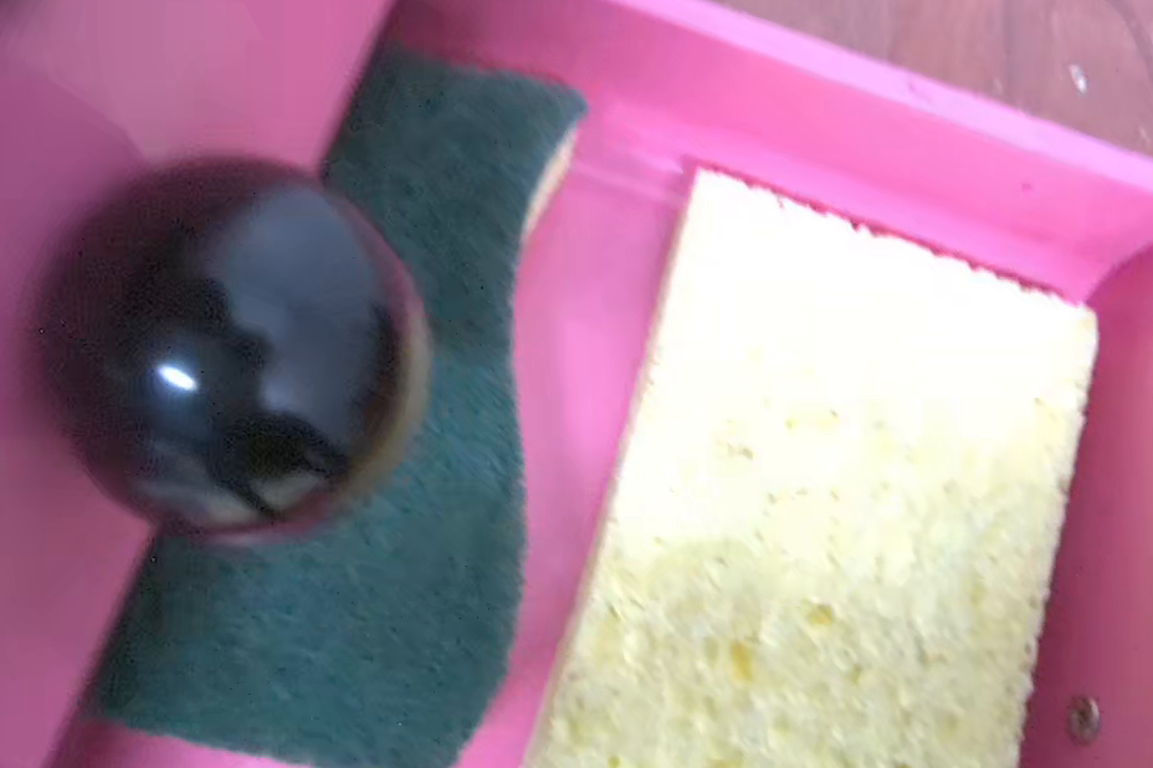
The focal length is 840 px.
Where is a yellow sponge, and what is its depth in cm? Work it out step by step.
Pixel: (819, 549)
Endpoints: (592, 556), (1031, 685)
Apparent size = √((1031 − 592)² + (685 − 556)²) = 458 px
Real size ≈ 7.5 cm
Distance from the camera = focal length × real size / apparent size = 840 × 7.5 / 458 = 13.8 cm
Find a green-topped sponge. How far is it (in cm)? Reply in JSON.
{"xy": [389, 549], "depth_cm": 12.6}
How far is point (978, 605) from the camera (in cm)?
13.8
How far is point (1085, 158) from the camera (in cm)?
13.9
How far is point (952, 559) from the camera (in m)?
0.139
